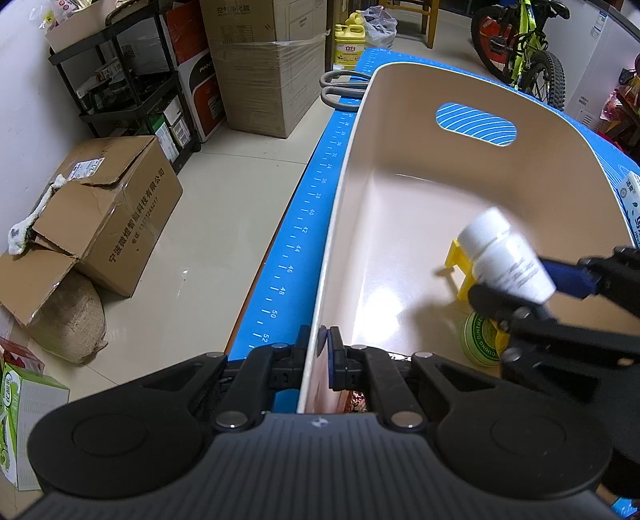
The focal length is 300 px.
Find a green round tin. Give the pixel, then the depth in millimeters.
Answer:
(482, 337), 187 millimeters

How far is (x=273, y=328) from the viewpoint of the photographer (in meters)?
0.215

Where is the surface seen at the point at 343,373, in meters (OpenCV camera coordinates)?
(0.007, 0.039, 0.099)

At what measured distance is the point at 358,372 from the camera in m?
0.099

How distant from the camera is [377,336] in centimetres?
21.2

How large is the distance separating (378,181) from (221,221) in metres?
0.636

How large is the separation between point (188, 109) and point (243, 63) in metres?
0.240

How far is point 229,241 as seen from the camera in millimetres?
782

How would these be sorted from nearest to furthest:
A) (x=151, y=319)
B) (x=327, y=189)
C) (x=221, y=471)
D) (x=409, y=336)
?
(x=221, y=471) < (x=409, y=336) < (x=327, y=189) < (x=151, y=319)

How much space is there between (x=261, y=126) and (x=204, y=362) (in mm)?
1021

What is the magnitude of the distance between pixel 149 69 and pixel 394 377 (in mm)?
1038

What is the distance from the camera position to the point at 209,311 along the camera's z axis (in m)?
0.692

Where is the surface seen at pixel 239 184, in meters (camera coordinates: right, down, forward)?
(-0.256, -0.240, 0.877)

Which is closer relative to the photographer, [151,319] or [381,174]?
[381,174]

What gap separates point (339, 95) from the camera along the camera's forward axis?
353mm

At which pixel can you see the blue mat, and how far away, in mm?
(304, 223), 255 mm

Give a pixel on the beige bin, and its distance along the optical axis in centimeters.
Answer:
(401,192), 27.6 centimeters

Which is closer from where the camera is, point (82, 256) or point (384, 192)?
point (384, 192)

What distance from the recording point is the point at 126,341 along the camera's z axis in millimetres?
641

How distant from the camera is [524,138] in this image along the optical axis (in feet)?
0.701
